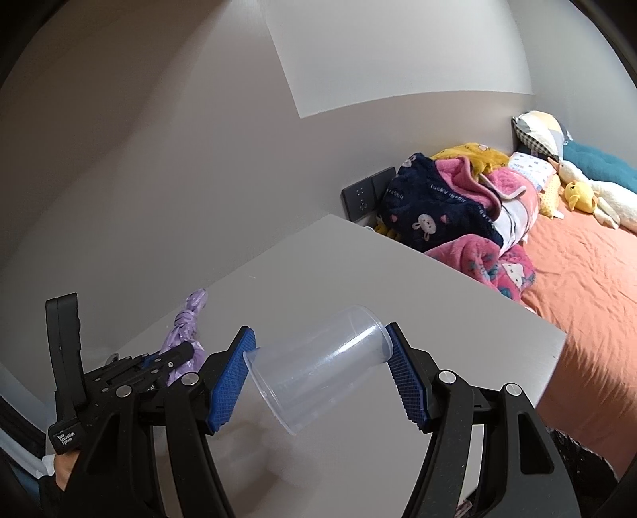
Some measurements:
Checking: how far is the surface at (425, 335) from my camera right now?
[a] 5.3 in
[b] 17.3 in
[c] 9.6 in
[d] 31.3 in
[c] 9.6 in
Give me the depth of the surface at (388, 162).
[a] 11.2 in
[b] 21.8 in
[b] 21.8 in
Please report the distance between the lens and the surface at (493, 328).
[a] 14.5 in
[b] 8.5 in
[b] 8.5 in
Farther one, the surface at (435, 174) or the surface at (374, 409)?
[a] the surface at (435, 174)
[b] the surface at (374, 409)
[a] the surface at (435, 174)
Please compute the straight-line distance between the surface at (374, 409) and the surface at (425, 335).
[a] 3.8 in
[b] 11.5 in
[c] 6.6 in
[a] 3.8 in
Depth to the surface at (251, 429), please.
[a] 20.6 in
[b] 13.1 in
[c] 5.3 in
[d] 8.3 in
[d] 8.3 in
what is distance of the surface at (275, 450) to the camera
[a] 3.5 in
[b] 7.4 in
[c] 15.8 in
[b] 7.4 in
